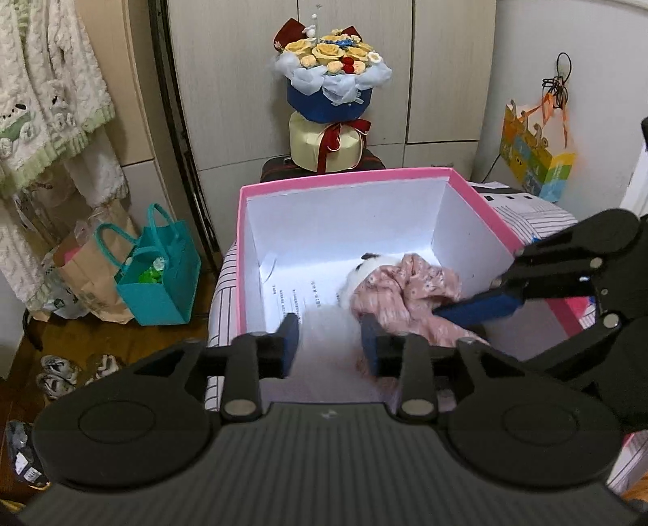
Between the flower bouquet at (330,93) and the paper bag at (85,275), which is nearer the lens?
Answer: The flower bouquet.
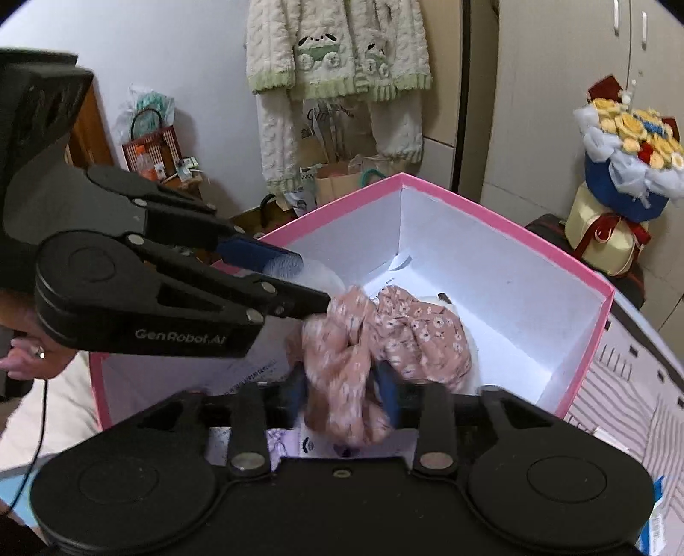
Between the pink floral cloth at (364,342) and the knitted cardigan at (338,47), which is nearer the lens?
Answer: The pink floral cloth.
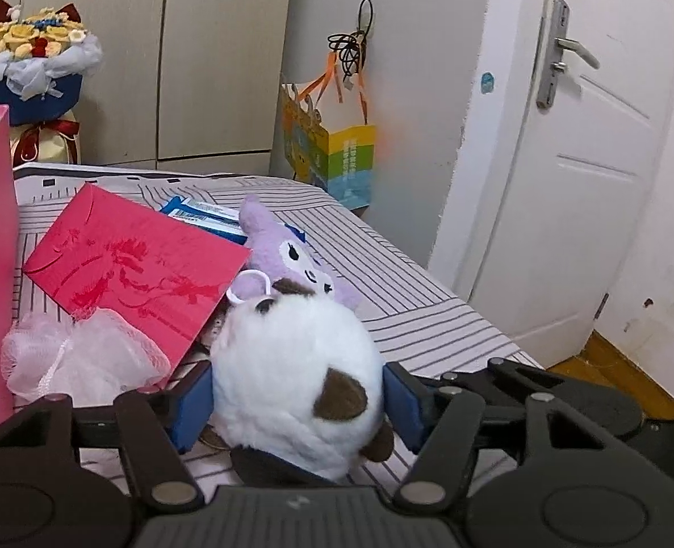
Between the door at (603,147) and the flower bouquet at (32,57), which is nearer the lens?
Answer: The flower bouquet.
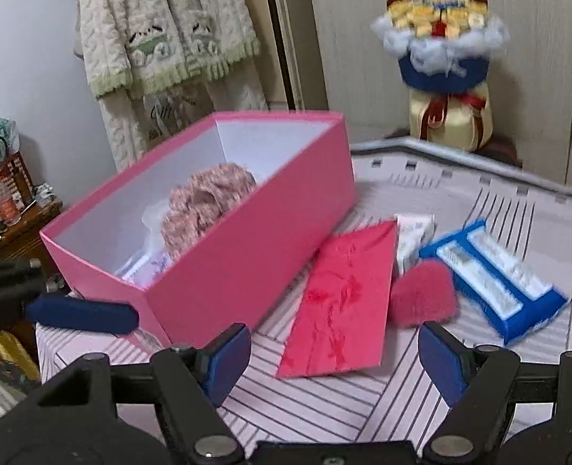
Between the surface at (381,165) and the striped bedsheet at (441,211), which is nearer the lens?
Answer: The striped bedsheet at (441,211).
